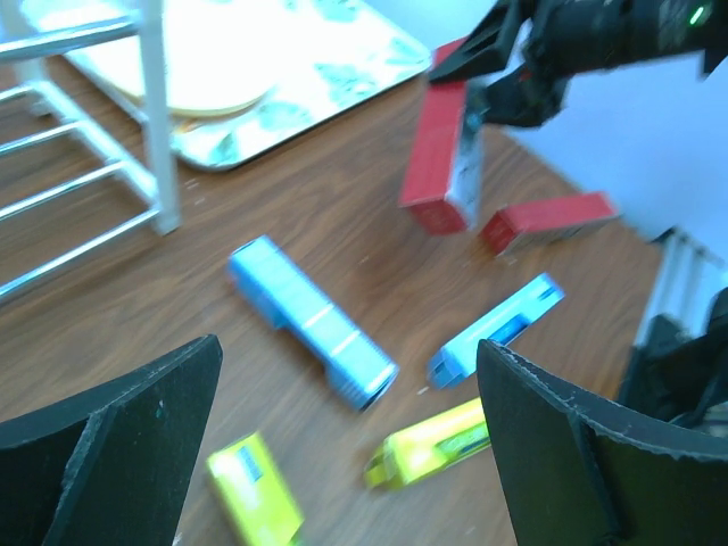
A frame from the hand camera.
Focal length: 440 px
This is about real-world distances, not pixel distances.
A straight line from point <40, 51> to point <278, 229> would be 24.0 centimetres long.
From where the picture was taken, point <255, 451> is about 27.9 centimetres away.
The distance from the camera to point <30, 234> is 34.7 centimetres.
